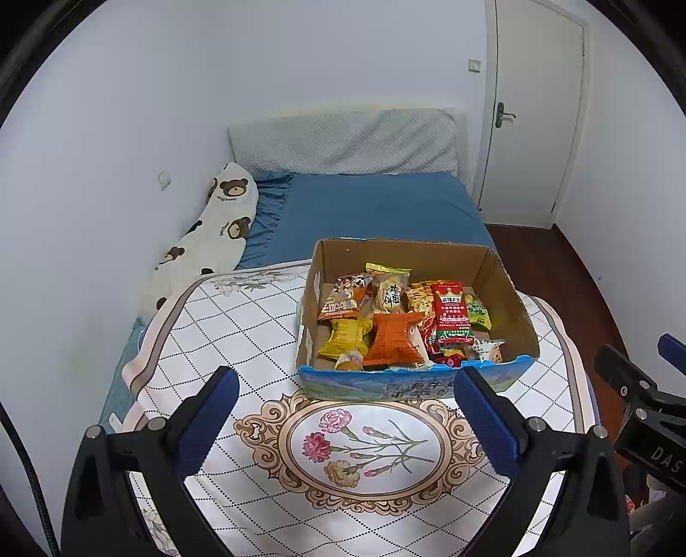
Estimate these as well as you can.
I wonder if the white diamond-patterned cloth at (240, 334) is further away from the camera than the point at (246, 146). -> no
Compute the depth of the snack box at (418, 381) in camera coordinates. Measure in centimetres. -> 30.6
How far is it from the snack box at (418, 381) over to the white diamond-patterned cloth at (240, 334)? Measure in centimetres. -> 30.2
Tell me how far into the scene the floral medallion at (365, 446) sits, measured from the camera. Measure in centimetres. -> 32.5
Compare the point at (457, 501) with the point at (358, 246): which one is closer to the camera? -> point at (457, 501)
